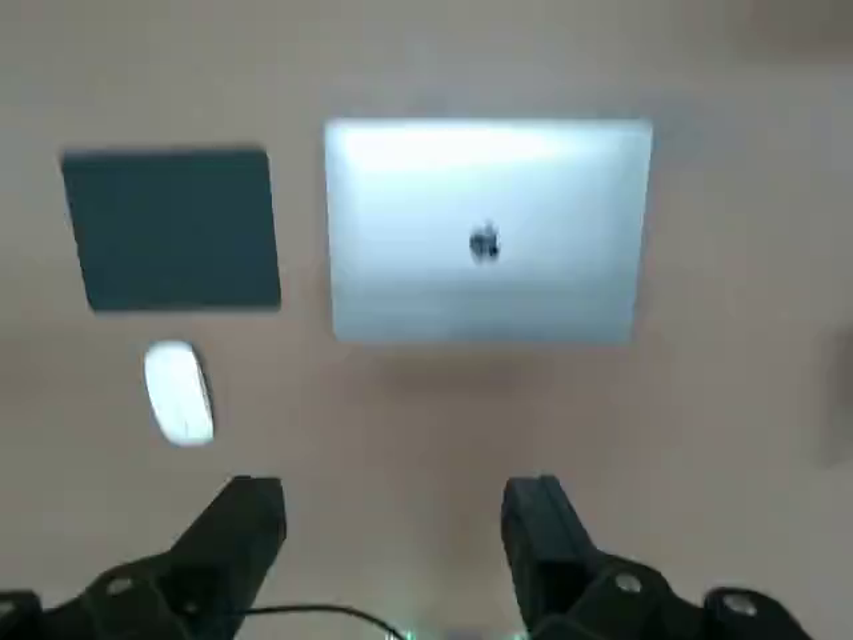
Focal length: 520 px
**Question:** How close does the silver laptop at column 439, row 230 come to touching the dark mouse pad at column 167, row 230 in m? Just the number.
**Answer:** 0.05

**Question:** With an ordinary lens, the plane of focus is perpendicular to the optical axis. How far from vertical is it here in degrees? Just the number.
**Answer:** 75

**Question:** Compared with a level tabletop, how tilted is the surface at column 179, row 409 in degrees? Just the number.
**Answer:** 5

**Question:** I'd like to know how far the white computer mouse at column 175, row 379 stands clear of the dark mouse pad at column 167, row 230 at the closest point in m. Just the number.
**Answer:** 0.03

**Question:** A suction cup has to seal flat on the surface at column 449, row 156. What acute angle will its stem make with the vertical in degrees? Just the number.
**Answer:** 1

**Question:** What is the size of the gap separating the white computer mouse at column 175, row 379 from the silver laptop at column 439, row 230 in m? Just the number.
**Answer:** 0.14

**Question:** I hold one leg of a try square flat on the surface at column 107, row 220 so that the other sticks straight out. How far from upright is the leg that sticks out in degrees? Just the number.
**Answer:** 1

